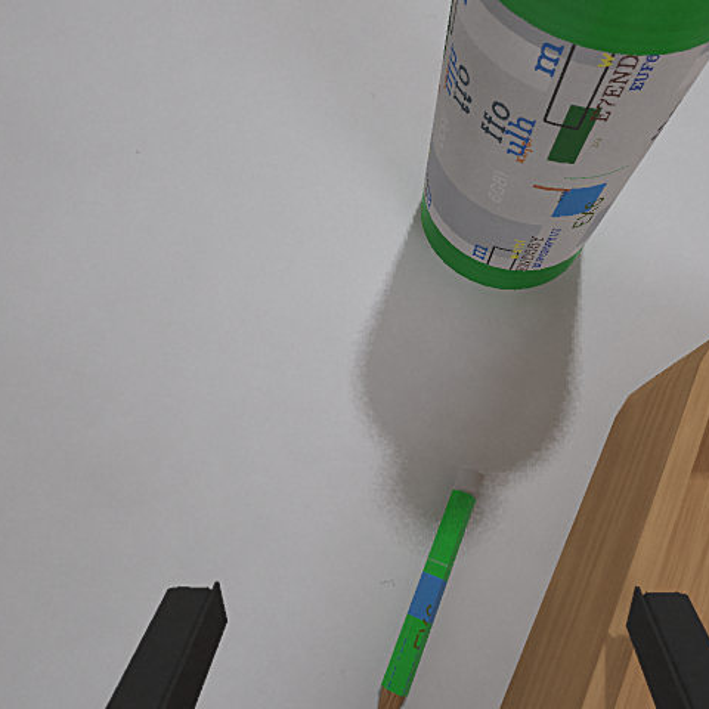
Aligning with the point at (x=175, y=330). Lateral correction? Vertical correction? left: 3.6 in, then up: 0.8 in
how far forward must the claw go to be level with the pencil 1.4 in
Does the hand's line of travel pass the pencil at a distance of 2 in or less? yes
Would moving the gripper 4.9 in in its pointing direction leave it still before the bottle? no
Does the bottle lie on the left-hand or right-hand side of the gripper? right
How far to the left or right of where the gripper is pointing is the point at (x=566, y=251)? right: 2.0 in
